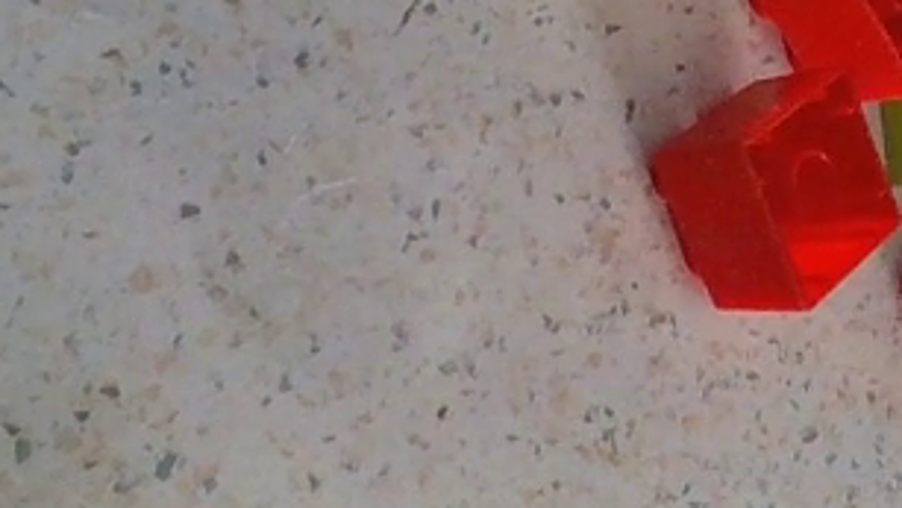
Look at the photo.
(1) camera fixed. does the red lego located at (774, 186) move left or right to get centred horizontally?
Solution: left
(2) The red lego located at (774, 186) narrower than 80 mm? True or false?
Solution: True
